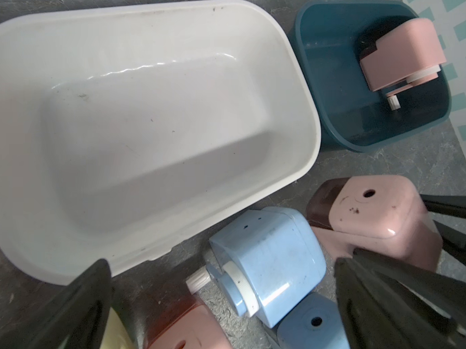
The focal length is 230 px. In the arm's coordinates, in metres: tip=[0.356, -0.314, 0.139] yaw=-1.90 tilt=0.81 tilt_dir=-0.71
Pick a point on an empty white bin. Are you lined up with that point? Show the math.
Empty white bin: pixel (103, 10)
Where the gripper would land if lowered straight down: (171, 240)
Offset right in the picture ≈ -0.068 m
Offset up in the picture ≈ 0.153 m
Picture right, in the arm's axes = (cos(yaw), sin(yaw)) = (cos(-1.90), sin(-1.90)) = (-0.323, -0.946)
Picture up, in the arm's axes = (-sin(yaw), cos(yaw)) = (0.946, -0.323)
Move = offset right * picture right + offset up * picture up = -0.068 * (-0.323, -0.946) + 0.153 * (0.946, -0.323) = (0.167, 0.015) m
New position = tip + move = (0.356, -0.314) + (0.167, 0.015) = (0.523, -0.299) m
Distance to move = sqrt(0.167^2 + 0.015^2) = 0.168 m
Lined up (within 0.02 m)? 0.168 >= 0.02, so no
